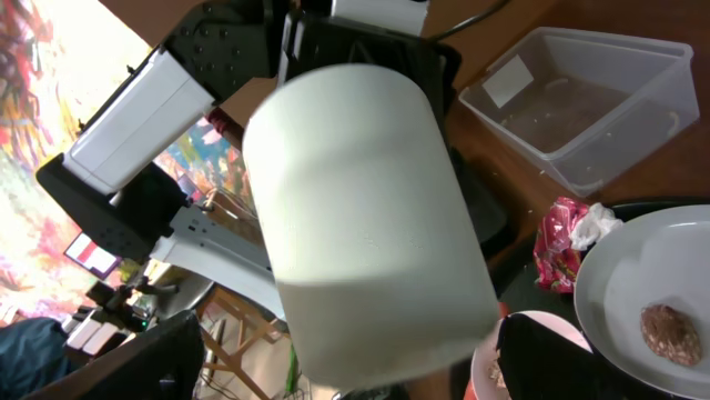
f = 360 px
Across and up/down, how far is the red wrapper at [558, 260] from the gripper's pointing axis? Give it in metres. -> 0.247 metres to the right, 0.174 metres down
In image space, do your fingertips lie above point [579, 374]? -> yes
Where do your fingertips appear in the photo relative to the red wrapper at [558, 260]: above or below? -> below
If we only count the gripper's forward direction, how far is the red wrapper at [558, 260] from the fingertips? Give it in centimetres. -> approx. 29.1 centimetres
